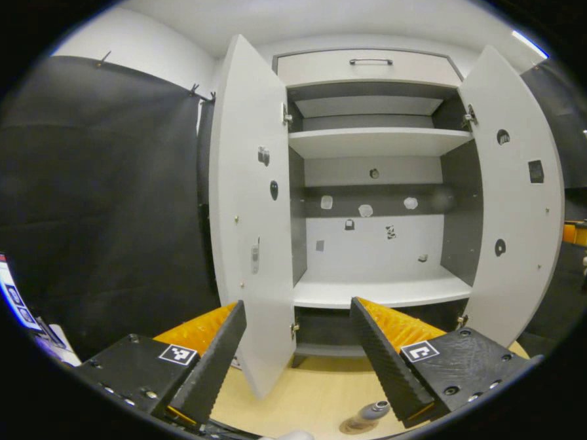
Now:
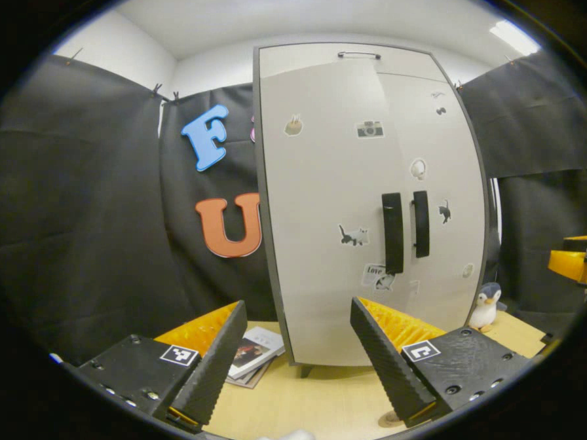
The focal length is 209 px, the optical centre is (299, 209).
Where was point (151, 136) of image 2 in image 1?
[189, 133]
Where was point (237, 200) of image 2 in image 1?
hidden
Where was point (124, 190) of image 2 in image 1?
[161, 182]
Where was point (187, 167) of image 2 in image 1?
hidden
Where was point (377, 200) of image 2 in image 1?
moved
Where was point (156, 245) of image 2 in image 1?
[188, 232]
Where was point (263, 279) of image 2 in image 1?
hidden
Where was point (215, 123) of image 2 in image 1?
hidden
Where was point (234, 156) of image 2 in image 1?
hidden
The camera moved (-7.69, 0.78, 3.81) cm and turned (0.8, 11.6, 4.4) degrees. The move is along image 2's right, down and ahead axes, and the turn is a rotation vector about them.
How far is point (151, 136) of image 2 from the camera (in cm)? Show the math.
Match in image 1: (189, 133)
Lens distortion: too large to triangulate
Depth by eye ≈ 73.2 cm
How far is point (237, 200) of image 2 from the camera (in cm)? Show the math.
Match in image 1: hidden, so can't triangulate
Depth by eye ≈ 91.1 cm
